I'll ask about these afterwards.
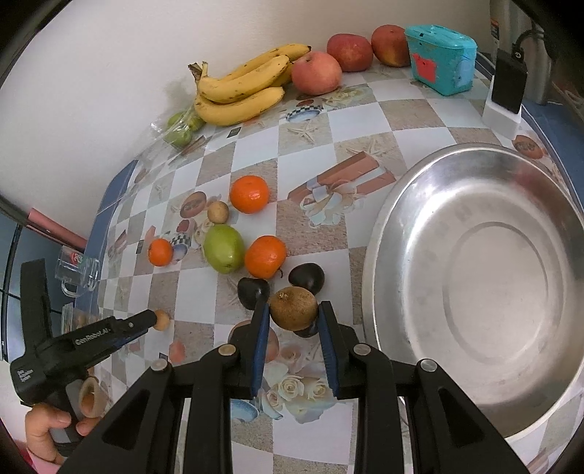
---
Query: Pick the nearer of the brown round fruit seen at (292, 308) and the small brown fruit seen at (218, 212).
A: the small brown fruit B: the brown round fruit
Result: B
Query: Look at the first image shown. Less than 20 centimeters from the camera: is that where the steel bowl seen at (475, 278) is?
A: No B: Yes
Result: B
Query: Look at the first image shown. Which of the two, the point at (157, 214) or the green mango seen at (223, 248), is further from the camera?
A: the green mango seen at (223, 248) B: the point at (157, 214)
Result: B
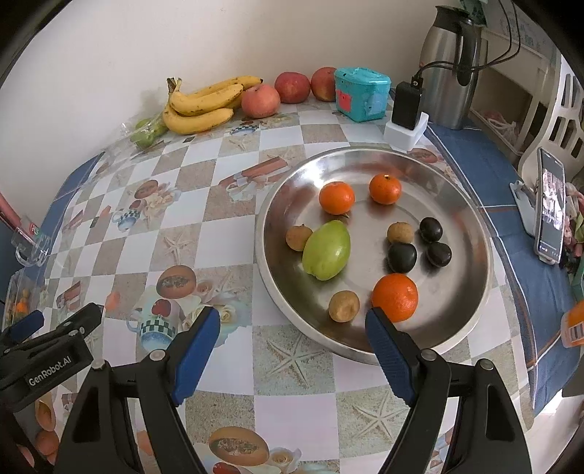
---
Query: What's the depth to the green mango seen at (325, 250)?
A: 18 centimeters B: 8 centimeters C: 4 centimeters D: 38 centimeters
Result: A
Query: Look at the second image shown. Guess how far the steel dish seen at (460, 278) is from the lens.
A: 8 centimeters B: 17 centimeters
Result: B
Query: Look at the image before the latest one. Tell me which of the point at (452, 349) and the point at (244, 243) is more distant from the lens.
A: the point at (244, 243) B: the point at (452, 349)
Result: A
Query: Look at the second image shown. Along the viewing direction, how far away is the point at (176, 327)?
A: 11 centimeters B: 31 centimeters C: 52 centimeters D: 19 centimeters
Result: D
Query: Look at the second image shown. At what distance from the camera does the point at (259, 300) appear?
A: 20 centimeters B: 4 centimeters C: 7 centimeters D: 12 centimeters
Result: A
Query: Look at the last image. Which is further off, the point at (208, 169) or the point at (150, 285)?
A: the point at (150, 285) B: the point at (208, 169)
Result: B
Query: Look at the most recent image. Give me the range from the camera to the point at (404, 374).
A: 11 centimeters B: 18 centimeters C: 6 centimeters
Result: C
